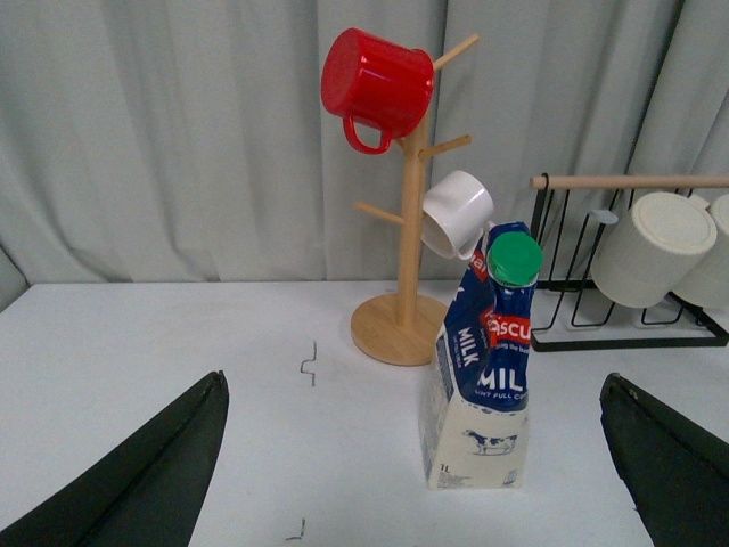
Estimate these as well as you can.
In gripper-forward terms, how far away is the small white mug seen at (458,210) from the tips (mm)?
341 mm
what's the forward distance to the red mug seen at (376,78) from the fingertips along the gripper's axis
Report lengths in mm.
286 mm
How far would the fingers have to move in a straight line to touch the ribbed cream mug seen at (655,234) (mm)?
396 mm
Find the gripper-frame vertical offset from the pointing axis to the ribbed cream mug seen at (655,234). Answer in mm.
96 mm down
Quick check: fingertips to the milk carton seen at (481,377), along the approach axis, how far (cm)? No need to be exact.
13 cm
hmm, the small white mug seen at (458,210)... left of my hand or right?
right
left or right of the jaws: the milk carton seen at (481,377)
right
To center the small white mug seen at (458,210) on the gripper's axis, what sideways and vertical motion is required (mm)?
84 mm right, 93 mm down
